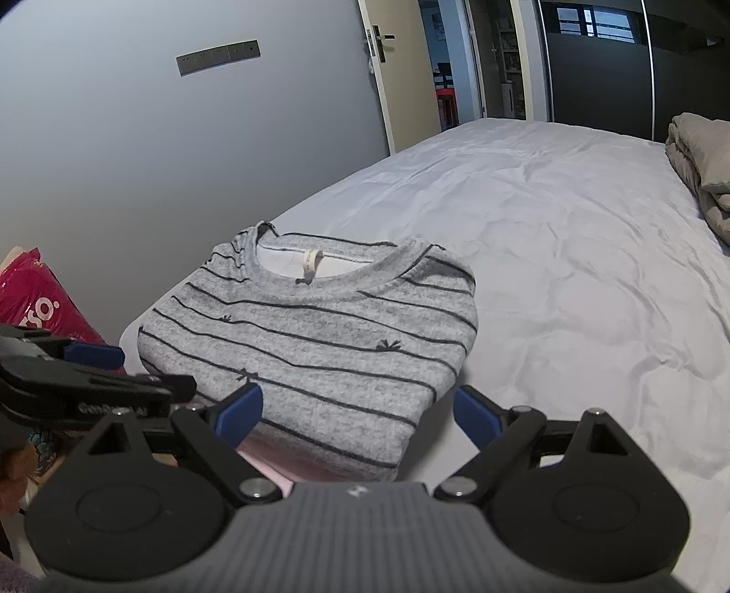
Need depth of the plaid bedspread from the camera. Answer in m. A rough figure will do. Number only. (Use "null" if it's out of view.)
null
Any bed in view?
yes
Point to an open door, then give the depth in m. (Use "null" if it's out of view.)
<378, 67>, 1.7 m
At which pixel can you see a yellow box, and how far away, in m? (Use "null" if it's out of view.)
null
